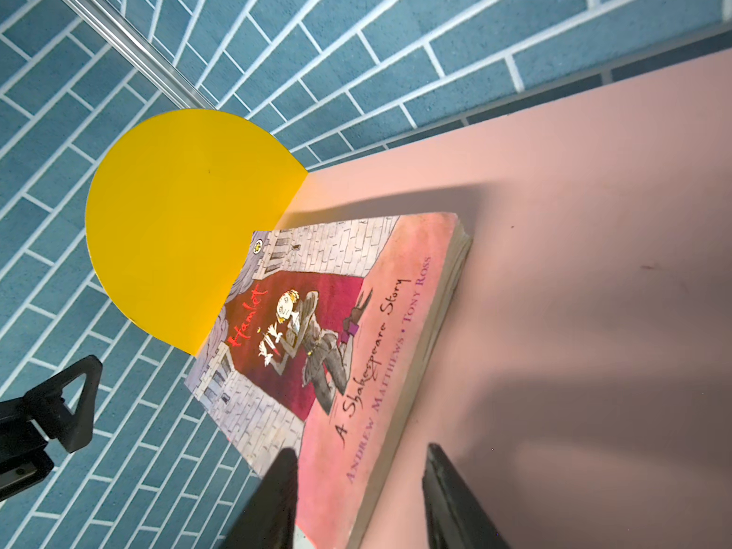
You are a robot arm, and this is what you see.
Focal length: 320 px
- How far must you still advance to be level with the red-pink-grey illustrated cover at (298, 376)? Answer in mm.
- Roughly 63mm
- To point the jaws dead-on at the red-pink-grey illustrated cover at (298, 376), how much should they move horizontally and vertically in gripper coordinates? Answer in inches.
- 1.1in left, 1.1in down
